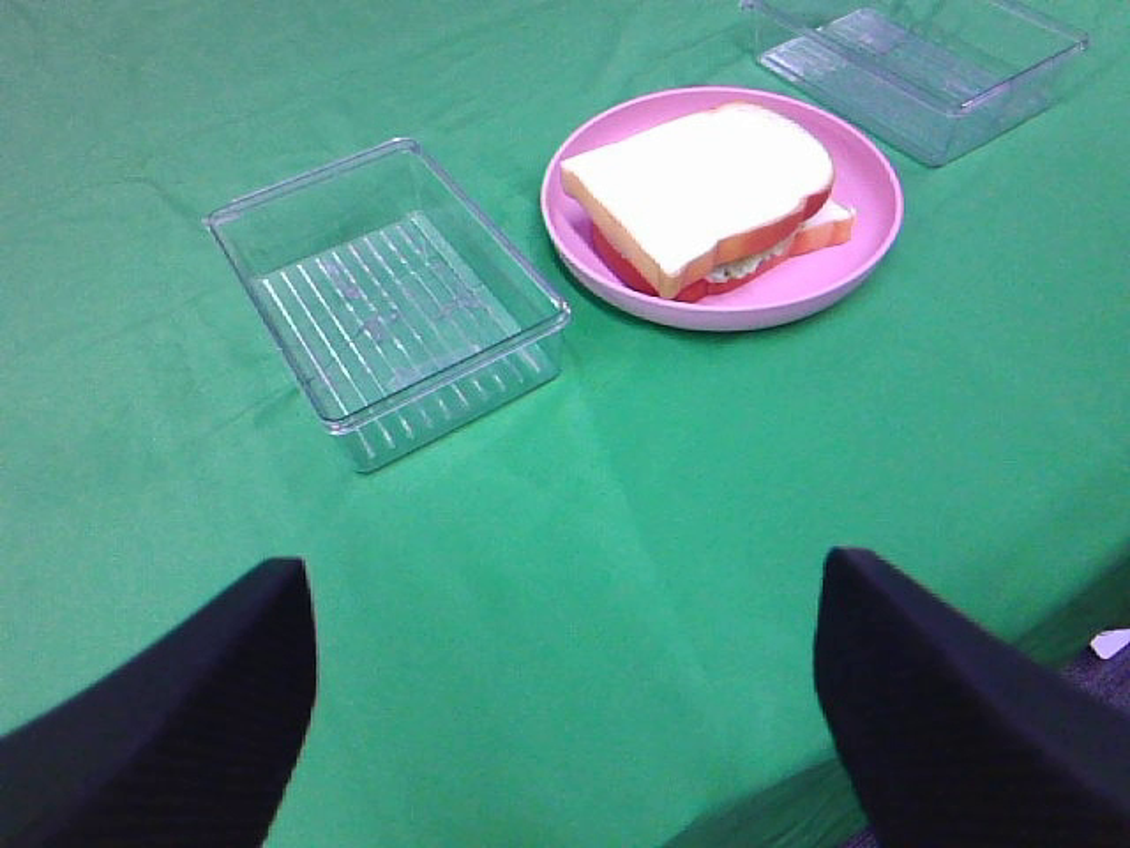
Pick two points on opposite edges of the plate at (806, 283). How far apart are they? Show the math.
True size ≈ 20.7 cm
Edges: (542, 208), (901, 208)
Size in pixels = 901 - 542 = 359 px
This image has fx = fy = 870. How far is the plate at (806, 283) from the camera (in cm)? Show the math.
Distance = focal length · true size / size in pixels = 870 · 20.7 / 359 = 50.2 cm
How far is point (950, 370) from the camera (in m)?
0.460
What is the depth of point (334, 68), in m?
0.692
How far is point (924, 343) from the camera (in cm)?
47.3
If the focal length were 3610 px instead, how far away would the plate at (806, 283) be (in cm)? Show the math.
Distance = focal length · true size / size in pixels = 3610 · 20.7 / 359 = 208.2 cm
